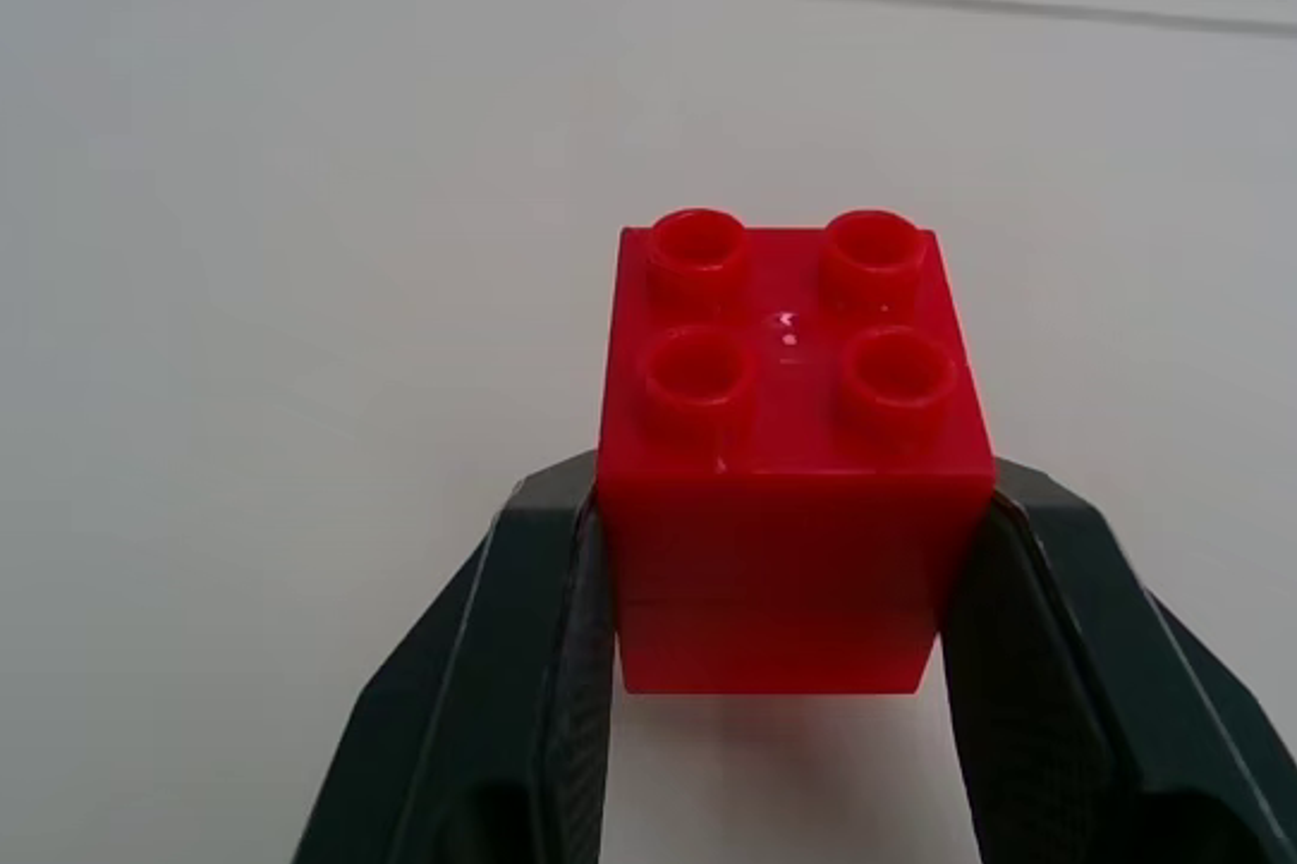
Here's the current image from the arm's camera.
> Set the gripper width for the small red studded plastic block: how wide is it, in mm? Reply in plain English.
I'd put it at 31mm.
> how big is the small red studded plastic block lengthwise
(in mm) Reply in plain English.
I make the small red studded plastic block about 47mm.
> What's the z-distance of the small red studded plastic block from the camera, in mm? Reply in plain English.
Approximately 76mm.
